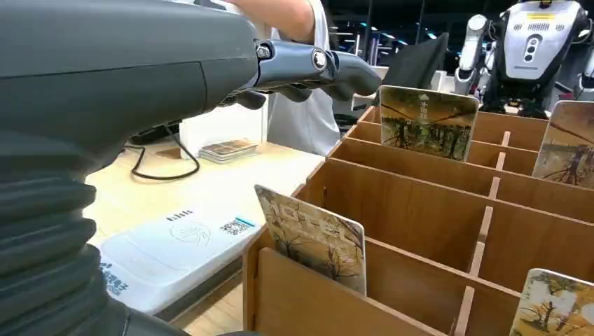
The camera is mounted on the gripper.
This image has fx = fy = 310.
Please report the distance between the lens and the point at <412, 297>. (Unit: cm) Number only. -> 12.9
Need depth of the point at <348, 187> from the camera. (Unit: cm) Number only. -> 18.1
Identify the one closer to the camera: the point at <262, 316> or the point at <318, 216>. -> point at <318, 216>
